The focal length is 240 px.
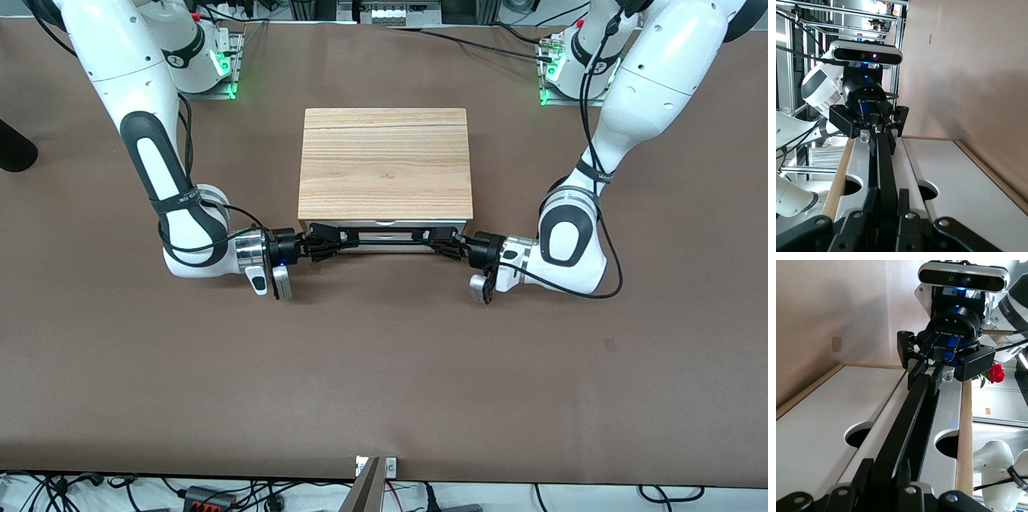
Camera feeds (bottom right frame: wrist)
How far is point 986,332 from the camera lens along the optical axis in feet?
1.423

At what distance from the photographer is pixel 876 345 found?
0.555 meters

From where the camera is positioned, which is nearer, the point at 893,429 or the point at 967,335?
the point at 893,429

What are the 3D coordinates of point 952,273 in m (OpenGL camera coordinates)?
(0.062, 0.138, -0.293)

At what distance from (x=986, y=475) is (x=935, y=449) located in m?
0.752

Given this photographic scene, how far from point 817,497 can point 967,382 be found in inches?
8.69

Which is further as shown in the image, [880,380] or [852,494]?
[880,380]

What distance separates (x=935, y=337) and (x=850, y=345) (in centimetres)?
18.0

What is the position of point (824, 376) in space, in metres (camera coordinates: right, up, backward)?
(-0.112, 0.015, -0.352)

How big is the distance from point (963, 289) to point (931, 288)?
4.3 cm

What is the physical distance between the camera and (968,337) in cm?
31.2

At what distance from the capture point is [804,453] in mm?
213

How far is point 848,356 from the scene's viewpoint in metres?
0.425

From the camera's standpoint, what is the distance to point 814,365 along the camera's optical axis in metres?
0.328

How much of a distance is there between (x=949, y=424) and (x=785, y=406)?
0.184 meters

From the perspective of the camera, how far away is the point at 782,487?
0.181 meters

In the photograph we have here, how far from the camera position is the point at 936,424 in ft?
0.784

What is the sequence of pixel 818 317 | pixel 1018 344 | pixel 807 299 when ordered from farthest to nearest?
pixel 1018 344
pixel 818 317
pixel 807 299

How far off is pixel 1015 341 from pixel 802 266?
400 millimetres

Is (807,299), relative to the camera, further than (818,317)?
No

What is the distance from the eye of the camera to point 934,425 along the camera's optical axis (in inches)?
9.32

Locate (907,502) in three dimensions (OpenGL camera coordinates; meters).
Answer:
(0.002, -0.051, -0.107)

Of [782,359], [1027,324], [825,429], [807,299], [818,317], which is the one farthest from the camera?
[1027,324]
